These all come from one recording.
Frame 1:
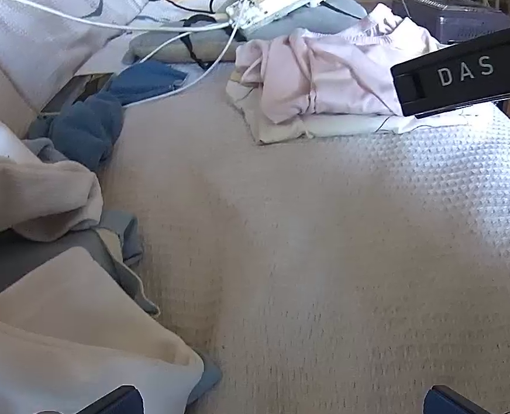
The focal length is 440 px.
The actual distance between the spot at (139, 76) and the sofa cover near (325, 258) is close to 48 cm.
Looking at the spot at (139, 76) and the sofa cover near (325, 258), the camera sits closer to the sofa cover near (325, 258).
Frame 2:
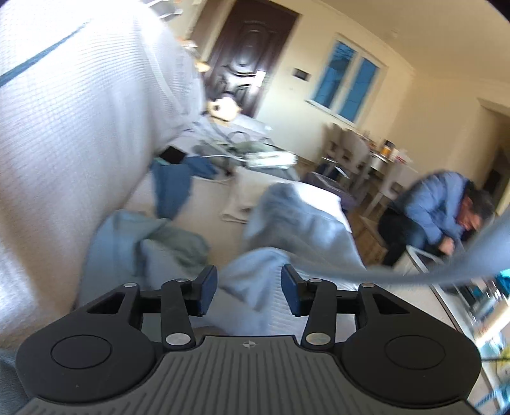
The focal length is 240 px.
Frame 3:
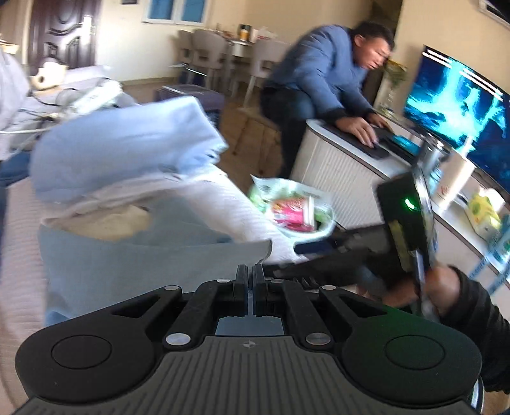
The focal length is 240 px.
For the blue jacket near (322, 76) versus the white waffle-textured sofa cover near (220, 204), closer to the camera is the white waffle-textured sofa cover.
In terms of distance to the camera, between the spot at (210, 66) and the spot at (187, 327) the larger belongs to the spot at (210, 66).
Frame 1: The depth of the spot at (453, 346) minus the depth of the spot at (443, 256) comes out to -6 cm.
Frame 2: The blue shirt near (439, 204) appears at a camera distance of 92 cm.
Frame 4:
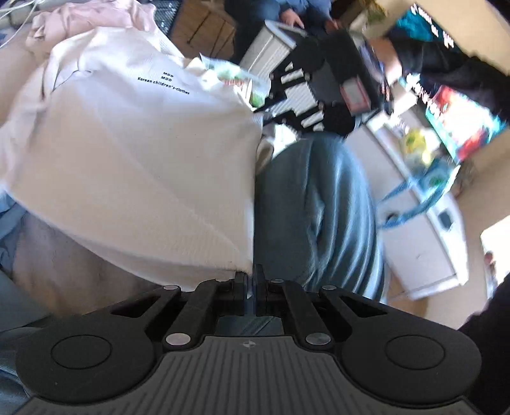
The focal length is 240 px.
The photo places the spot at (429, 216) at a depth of 60 cm.
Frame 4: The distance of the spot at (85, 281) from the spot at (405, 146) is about 90 cm.
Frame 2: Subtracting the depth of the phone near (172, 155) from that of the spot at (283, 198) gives -17 cm.
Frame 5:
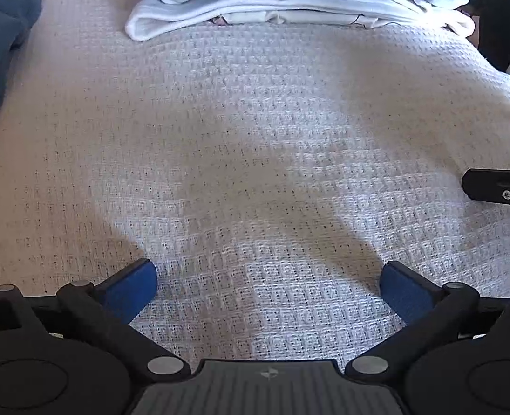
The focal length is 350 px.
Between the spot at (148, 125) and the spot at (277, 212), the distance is 9 cm.
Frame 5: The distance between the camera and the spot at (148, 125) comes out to 18 cm.
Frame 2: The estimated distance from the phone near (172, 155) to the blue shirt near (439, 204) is 122 cm.
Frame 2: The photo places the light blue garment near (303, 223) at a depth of 55 cm.
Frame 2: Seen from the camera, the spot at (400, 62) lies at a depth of 293 cm.
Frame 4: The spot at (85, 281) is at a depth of 20 cm.
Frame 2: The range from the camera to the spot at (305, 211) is 55 cm.
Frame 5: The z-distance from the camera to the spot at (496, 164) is 19 cm.
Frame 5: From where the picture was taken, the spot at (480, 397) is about 5 cm away.
